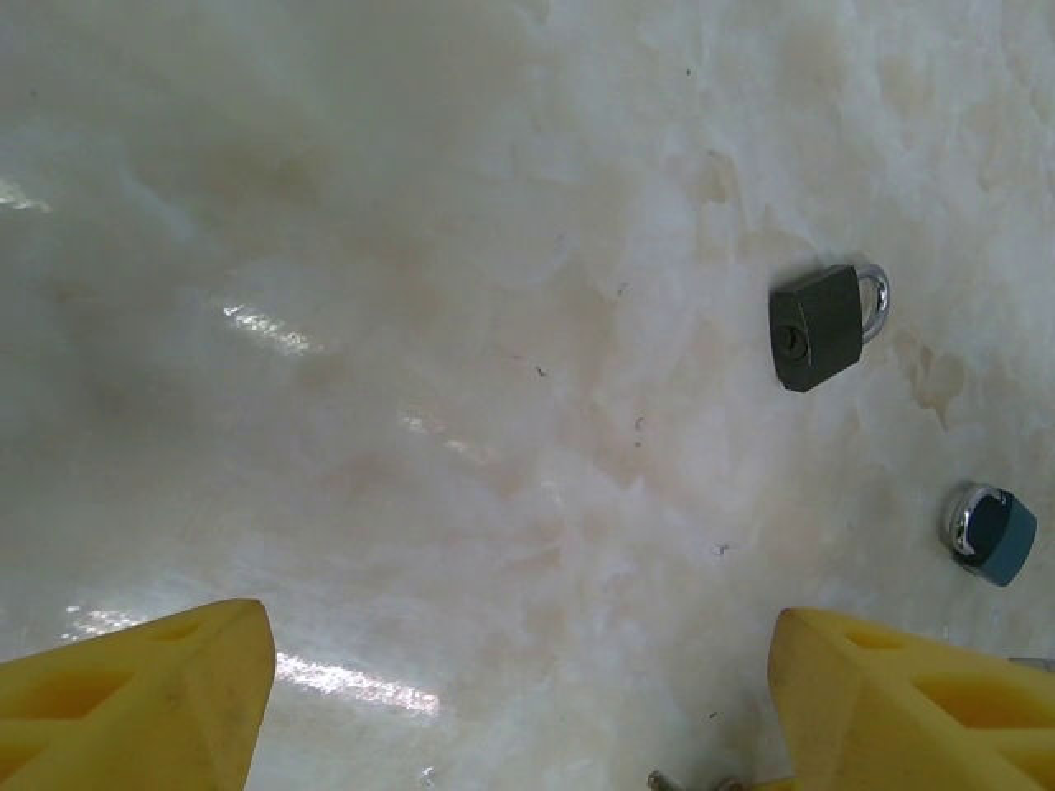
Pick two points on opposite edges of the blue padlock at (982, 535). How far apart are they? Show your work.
Physical size ≈ 3.8 cm
Edge pixels: (966, 569), (1005, 491)
Size in the image = √((1005 - 966)² + (569 - 491)²) = 87 px
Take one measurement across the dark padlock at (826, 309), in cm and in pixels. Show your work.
Physical size ≈ 3.2 cm
Edge pixels: (815, 270), (844, 368)
Size in the image = √((844 - 815)² + (368 - 270)²) = 102 px
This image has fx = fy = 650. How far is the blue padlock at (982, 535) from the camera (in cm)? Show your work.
Depth = focal length × physical size / size in the image = 650 × 3.8 / 87 = 28.4 cm
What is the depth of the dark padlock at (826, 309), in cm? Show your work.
Depth = focal length × physical size / size in the image = 650 × 3.2 / 102 = 20.4 cm
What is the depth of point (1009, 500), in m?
0.283
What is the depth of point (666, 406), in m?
0.181
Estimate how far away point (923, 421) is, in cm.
25.5
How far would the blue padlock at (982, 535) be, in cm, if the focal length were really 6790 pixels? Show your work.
Depth = focal length × physical size / size in the image = 6790 × 3.8 / 87 = 296.6 cm
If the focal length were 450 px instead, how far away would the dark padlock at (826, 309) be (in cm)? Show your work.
Depth = focal length × physical size / size in the image = 450 × 3.2 / 102 = 14.1 cm
